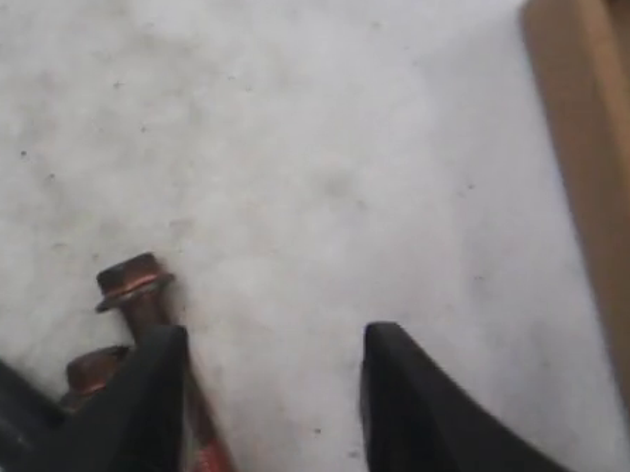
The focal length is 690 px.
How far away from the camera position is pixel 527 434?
17.8cm

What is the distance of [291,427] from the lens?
0.579 feet

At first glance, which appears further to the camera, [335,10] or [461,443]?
[335,10]

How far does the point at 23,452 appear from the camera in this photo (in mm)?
158

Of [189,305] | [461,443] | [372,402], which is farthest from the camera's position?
[189,305]

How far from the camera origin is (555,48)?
15.9cm

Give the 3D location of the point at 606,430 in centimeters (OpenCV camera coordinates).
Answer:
(7.1, 4.7, 17.8)

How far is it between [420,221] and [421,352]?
7.6 cm

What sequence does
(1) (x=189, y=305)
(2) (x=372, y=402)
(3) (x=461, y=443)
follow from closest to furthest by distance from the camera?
(3) (x=461, y=443)
(2) (x=372, y=402)
(1) (x=189, y=305)

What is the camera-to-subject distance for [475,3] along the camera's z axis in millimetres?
183

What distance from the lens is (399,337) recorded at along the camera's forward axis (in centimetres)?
11.1

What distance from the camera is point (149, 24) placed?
0.18 meters

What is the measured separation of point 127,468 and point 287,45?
0.428 feet

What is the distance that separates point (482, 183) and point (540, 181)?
0.048 ft

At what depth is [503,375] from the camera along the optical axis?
0.585 ft

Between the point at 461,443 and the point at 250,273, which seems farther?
the point at 250,273

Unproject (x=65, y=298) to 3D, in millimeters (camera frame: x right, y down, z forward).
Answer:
(-64, 16, 177)

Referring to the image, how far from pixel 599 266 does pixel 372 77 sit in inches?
2.84

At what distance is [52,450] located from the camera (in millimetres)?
78

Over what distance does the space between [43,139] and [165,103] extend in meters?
0.03

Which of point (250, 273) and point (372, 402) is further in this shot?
point (250, 273)

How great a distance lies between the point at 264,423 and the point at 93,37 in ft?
0.36

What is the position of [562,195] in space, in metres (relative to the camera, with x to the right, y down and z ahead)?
(0.063, -0.011, 0.180)
